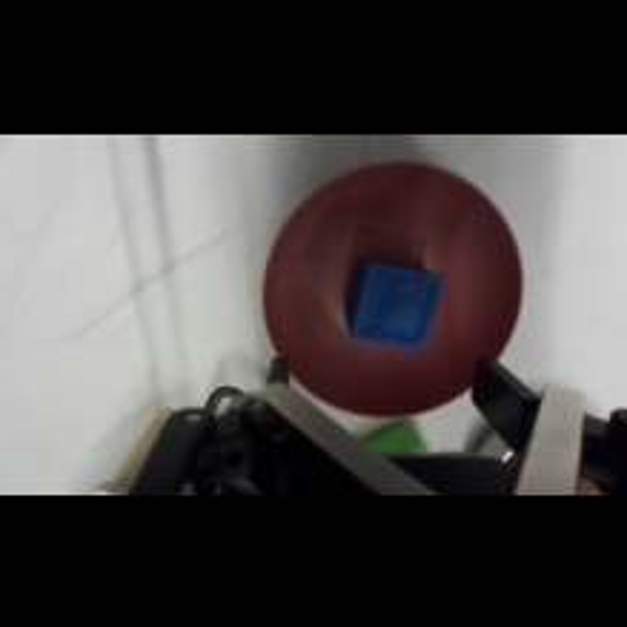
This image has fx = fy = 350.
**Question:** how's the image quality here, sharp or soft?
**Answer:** It's soft and a bit blurry, with dim, muted lighting.

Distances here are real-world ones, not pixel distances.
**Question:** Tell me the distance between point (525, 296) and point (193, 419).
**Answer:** 29.4cm

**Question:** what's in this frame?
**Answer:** A gripper's view of a dark red round bowl with a blue block in it, on a white cloth-like surface, with part of a green object visible near the bottom.

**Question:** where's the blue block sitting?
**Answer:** It's inside the dark red bowl.

